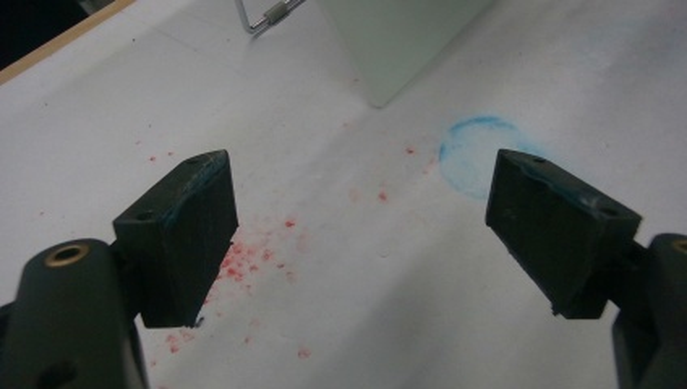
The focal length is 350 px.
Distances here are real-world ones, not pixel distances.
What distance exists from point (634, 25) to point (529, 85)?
0.234 feet

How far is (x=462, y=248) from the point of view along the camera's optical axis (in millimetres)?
144

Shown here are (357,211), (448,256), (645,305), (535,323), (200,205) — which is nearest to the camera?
(645,305)

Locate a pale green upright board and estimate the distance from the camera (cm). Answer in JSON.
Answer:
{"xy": [397, 39], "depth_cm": 19.2}

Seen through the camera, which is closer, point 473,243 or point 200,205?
point 200,205

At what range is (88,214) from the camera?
20.2 cm

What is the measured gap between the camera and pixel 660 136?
152 millimetres

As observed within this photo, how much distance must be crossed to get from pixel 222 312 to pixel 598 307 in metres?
0.134

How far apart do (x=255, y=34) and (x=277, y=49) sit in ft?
0.110

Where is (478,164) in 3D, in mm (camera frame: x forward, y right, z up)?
(164, 63, 14)

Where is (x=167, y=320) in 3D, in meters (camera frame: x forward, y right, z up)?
(0.077, -0.039, -0.028)

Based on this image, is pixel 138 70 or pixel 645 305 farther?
pixel 138 70

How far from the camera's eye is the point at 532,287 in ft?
0.426

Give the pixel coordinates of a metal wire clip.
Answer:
(269, 18)

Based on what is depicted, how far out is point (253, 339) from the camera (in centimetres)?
14.2

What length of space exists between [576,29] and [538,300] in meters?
0.163

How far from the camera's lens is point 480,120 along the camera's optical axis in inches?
7.01

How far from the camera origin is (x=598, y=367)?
11.2 cm

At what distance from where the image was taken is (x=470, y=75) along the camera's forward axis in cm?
19.7
